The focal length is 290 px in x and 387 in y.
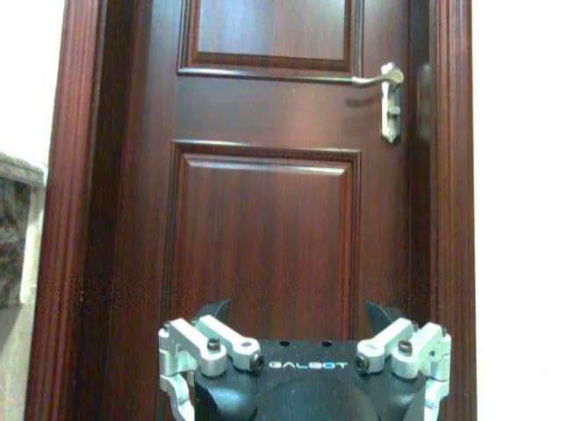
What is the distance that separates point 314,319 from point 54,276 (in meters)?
0.53

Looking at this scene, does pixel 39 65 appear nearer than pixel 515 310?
No

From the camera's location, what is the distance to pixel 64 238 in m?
0.54

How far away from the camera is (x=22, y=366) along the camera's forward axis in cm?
53.6

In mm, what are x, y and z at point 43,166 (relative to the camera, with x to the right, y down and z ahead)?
(-474, -70, 550)

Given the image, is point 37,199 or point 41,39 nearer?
point 37,199

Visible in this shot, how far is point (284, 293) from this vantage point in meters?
0.66

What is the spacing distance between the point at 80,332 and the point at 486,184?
842 mm

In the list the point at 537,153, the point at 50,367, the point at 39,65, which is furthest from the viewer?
the point at 39,65

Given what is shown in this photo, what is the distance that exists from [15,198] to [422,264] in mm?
795

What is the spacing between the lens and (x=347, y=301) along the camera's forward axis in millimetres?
662

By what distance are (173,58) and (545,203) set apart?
0.85m

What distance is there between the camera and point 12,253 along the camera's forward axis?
1.704ft

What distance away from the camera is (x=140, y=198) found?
667 mm

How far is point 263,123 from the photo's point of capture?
687 mm

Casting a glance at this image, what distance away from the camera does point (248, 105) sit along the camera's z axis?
691 mm

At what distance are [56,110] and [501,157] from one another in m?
0.90

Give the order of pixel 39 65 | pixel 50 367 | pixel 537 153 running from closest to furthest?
pixel 50 367, pixel 537 153, pixel 39 65

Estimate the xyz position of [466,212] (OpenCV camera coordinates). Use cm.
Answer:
(35.1, -0.2, 55.4)

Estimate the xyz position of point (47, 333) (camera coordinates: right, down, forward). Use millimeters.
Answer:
(-448, 169, 529)

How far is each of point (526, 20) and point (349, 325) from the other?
614mm

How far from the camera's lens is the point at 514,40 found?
23.33 inches

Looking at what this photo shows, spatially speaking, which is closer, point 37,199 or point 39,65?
point 37,199
